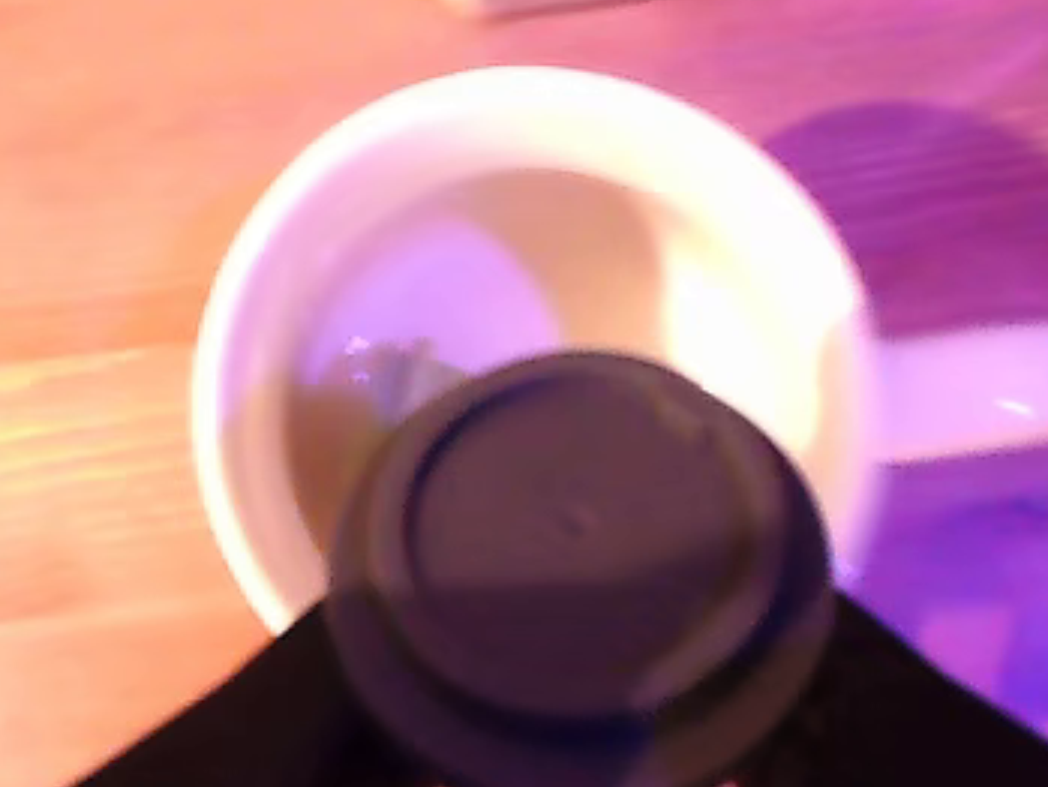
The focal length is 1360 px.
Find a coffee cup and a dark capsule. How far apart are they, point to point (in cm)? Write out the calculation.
Coffee cup: at (511, 241), depth ≈ 20.7 cm
Dark capsule: at (584, 581), depth ≈ 8.1 cm
Gap across the image ≈ 2.0 cm
Depth gap = 20.7 − 8.1 = 12.6 cm
Straight-line distance = √(gap across the image² + depth gap²) = √(2.0² + 12.6²) = 12.8 cm
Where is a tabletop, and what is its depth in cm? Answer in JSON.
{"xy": [1, 304], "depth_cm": 25.7}
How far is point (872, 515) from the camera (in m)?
0.245
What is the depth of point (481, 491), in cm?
8.5
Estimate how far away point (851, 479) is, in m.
0.160
